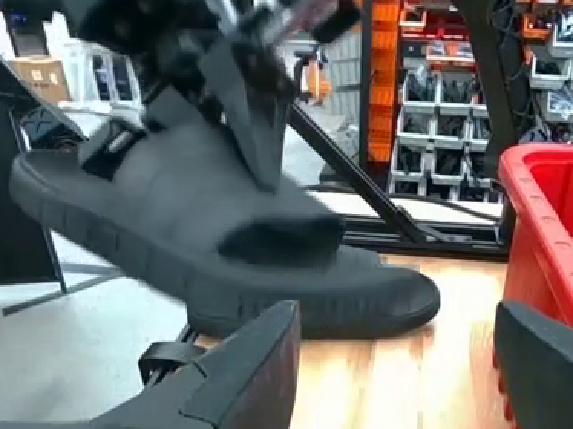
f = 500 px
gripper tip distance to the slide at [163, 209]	21 centimetres
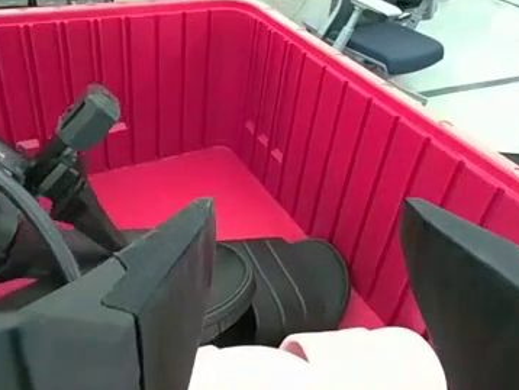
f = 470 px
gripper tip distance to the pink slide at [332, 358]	28 centimetres
